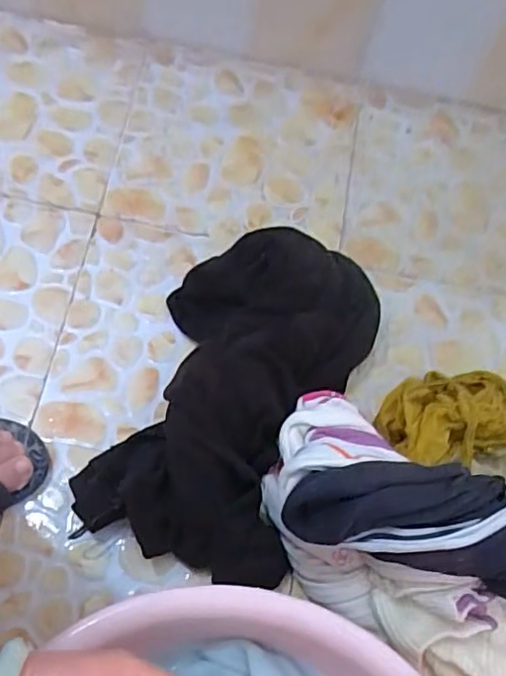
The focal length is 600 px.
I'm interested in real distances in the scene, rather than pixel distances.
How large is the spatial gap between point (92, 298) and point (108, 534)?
28.0cm

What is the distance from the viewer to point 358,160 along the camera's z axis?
0.84m

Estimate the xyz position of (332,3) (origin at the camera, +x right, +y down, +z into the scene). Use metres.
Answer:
(0.086, -0.370, 0.800)

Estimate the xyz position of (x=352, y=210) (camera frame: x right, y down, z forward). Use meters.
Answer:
(0.119, -0.147, 0.809)

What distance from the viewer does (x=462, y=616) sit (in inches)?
18.24

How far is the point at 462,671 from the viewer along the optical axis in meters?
0.47

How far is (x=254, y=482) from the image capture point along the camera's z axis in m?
0.53

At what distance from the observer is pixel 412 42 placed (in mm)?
849

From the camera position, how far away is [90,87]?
86.0cm

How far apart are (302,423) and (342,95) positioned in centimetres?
51.7

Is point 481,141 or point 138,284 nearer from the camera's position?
point 138,284

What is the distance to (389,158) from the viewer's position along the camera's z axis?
85.9 centimetres

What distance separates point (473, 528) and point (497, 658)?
0.14 m

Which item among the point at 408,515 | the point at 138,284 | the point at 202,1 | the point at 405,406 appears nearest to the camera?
the point at 408,515

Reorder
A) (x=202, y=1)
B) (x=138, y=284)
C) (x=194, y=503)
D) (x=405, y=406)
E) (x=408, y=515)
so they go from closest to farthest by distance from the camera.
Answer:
(x=408, y=515) → (x=194, y=503) → (x=405, y=406) → (x=138, y=284) → (x=202, y=1)

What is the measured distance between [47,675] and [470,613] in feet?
1.14

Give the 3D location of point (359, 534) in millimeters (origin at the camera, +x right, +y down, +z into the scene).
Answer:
(84, 158, 460)

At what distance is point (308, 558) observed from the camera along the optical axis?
53.7cm

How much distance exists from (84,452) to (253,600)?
0.899 feet

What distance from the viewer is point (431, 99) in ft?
2.96

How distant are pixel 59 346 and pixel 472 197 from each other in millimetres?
549

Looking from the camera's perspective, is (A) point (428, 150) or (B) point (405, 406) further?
(A) point (428, 150)
